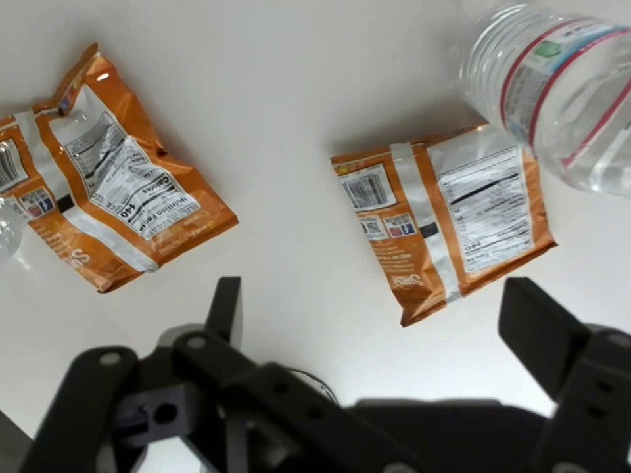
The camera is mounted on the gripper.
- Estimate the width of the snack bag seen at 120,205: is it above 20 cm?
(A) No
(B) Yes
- (A)
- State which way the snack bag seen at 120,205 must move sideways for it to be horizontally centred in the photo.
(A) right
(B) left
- (A)
